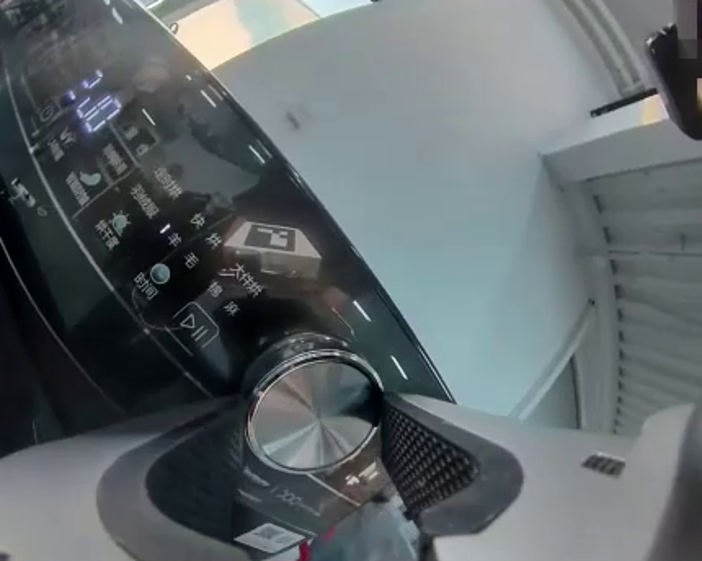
Guess how far point 392,225 is from the lens. (in inches) Leave out the unit.

37.4

Quick one: depth of point 374,225 in inches? Leave out the unit.

36.5

Is point 438,191 or point 513,256 the nearer one?

point 438,191

What's the z-distance of point 296,145 from the camera in inches? Leave out the unit.

31.8

Give the depth of point 474,106 relative to the camera. (in inches) Leave out the unit.

41.0

